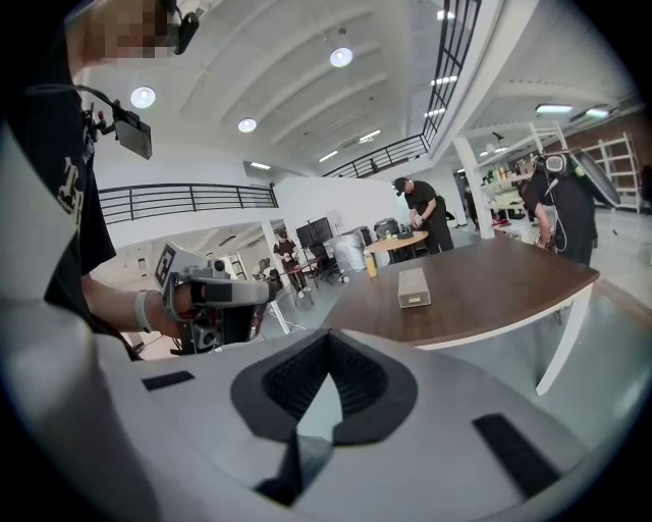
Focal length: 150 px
**Where along the depth axis is the surface at (343, 253), counting from the camera?**
around 3.39 meters

**Is the surface at (352, 210) nearer the camera than the surface at (264, 203) is?**
yes

**The surface at (458, 220) and the surface at (301, 165): how much farther off is the second one?**
around 1.99 meters

**From the surface at (262, 152), how far is the surface at (352, 210)?**
around 4.40 meters

**What depth does the camera see the surface at (262, 126) at?**
around 4.39 meters

**does the camera sit more than 4 meters from the surface at (262, 152)**
yes

**Report the point-to-point distance between the surface at (301, 165) and the surface at (264, 203).**
around 3.12 meters

